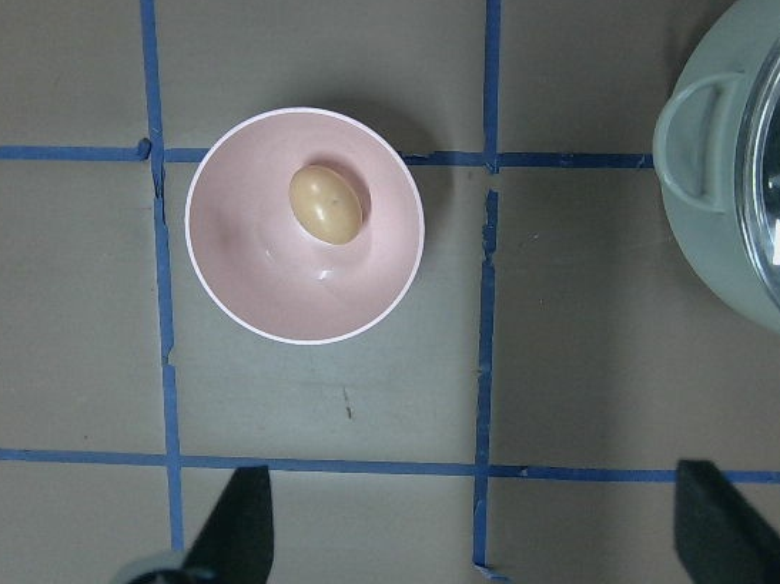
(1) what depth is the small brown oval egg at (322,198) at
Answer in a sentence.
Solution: The camera sees the small brown oval egg at (322,198) at a depth of 0.437 m.
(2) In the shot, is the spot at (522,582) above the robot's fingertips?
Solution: No.
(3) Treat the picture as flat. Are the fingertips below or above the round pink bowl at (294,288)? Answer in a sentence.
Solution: The fingertips appear below the round pink bowl at (294,288) in the picture.
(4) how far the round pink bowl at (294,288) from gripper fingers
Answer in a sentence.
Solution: The gap between the jaw tips and the round pink bowl at (294,288) is about 0.326 m.
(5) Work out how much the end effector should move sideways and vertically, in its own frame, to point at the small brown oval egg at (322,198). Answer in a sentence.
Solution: In the gripper's frame, pointing the fingers straight at the small brown oval egg at (322,198) calls for a shift of 0.075 m left and 0.058 m up.
